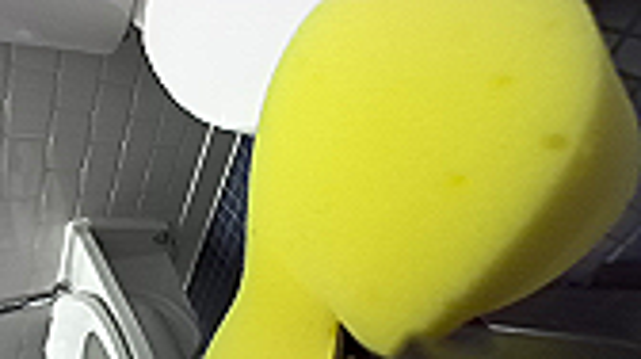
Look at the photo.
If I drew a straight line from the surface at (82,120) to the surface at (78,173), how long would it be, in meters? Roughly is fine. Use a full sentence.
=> Measured point to point, the surface at (82,120) and the surface at (78,173) are 0.15 m apart.
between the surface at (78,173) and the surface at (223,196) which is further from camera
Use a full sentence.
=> In this photo, of the surface at (78,173) and the surface at (223,196), the more distant one is the surface at (223,196).
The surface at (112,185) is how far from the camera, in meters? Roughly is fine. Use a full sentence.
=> In camera coordinates, the surface at (112,185) has a depth of 0.94 m.
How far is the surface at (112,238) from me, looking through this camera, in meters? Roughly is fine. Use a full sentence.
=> The surface at (112,238) is at a depth of 0.98 m.
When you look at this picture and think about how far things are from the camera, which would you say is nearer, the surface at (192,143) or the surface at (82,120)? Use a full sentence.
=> Looking at the surface at (192,143) and the surface at (82,120), the camera sits closer to the surface at (82,120).
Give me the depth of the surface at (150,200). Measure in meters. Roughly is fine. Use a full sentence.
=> The surface at (150,200) sits 1.04 m from the camera.
